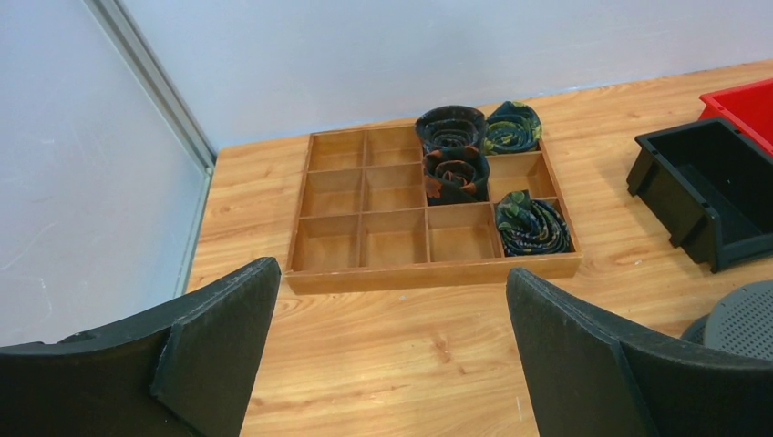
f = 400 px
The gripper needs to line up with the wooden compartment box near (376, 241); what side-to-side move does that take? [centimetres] 2.7 centimeters to the left.
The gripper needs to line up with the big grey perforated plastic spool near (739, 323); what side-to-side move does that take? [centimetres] 31.7 centimeters to the right.
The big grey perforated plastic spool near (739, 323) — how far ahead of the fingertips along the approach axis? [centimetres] ~8.2 centimeters.
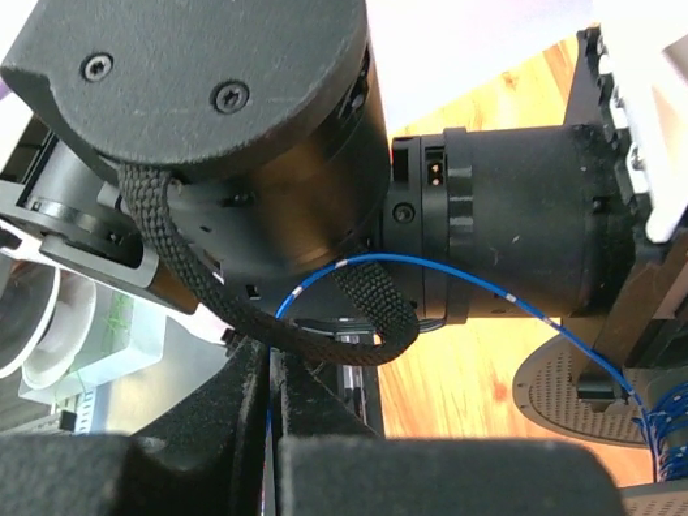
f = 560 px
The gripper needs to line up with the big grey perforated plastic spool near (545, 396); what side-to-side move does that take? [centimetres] 12.1 centimeters to the right.
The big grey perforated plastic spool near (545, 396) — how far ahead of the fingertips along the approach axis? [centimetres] ~4.0 centimeters.
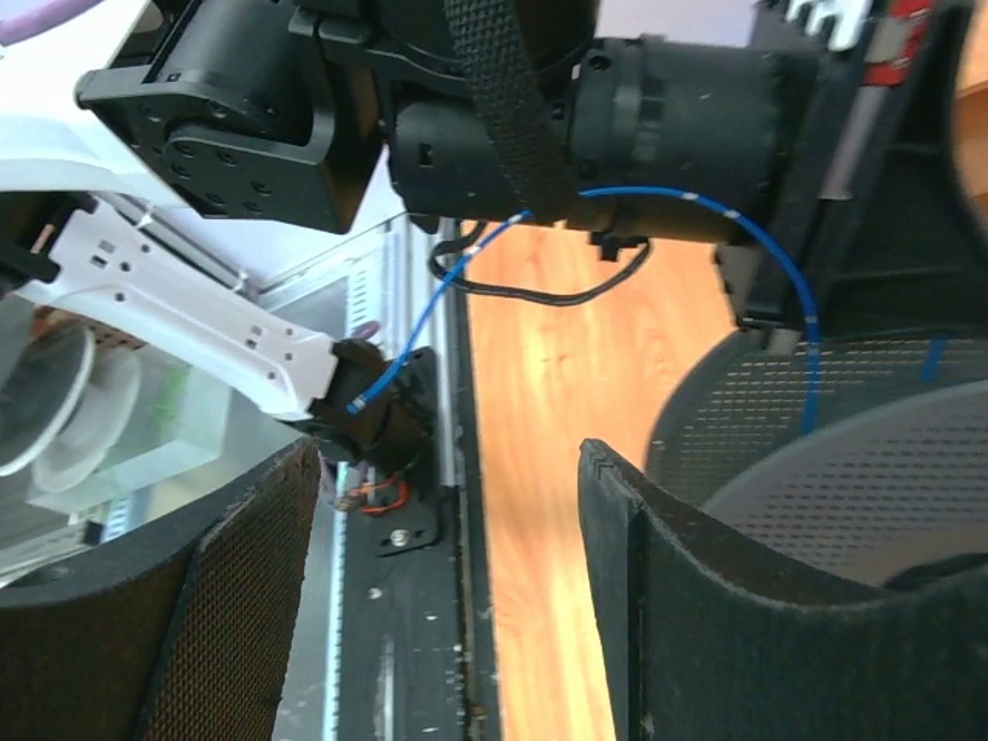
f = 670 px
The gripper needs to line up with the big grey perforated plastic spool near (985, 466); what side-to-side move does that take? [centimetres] 14.7 centimeters to the right.
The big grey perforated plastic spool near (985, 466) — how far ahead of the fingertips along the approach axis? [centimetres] ~1.6 centimeters.
